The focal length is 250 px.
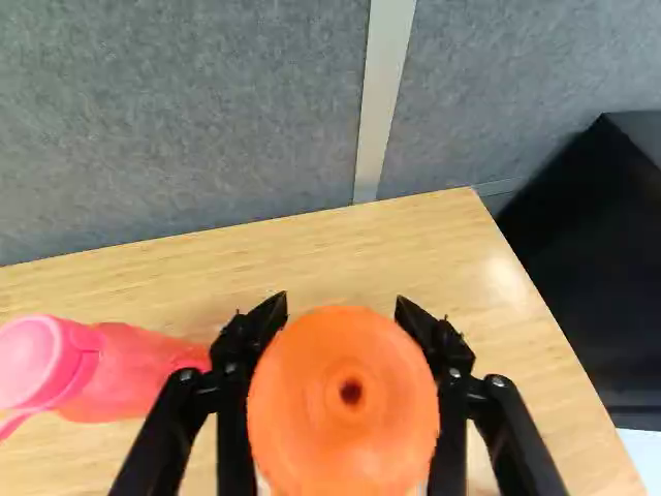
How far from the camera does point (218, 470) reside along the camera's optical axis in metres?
0.080

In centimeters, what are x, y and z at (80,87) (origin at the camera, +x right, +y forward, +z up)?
(-22.4, 20.2, 14.7)

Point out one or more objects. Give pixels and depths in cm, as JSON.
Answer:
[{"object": "pink bottle", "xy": [135, 373], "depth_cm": 16.0}]

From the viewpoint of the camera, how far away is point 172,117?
24.3cm

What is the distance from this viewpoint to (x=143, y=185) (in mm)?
301

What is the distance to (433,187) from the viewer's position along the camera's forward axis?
44.0 cm

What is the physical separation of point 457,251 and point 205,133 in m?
0.349

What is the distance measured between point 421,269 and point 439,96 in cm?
21.2

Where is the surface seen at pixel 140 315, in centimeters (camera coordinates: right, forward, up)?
(-24.5, 30.1, -7.2)

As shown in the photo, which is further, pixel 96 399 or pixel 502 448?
pixel 96 399

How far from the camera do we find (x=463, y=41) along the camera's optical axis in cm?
24.4

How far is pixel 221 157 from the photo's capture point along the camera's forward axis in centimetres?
29.4

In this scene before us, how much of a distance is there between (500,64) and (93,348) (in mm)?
441

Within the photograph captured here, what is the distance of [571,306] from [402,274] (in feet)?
1.200

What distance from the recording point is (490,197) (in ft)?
1.668

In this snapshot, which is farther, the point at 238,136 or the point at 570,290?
the point at 570,290

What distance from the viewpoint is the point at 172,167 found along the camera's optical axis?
0.952 feet

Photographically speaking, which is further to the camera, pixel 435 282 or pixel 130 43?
pixel 435 282
